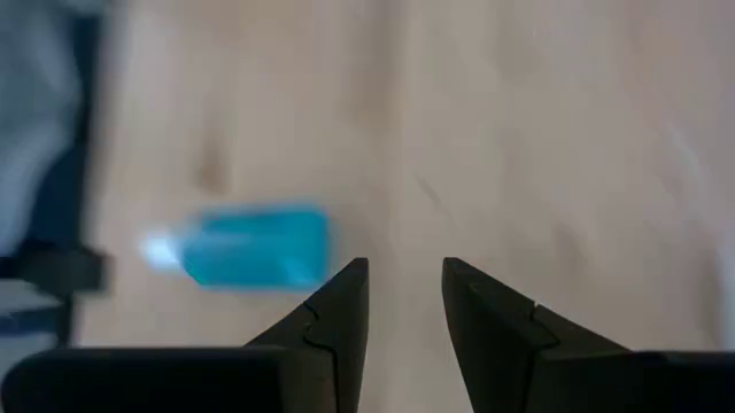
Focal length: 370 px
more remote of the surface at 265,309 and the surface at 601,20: surface at 265,309
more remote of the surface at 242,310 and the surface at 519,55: surface at 242,310
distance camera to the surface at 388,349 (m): 0.16
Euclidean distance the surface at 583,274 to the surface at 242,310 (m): 0.16
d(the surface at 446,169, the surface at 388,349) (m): 0.08
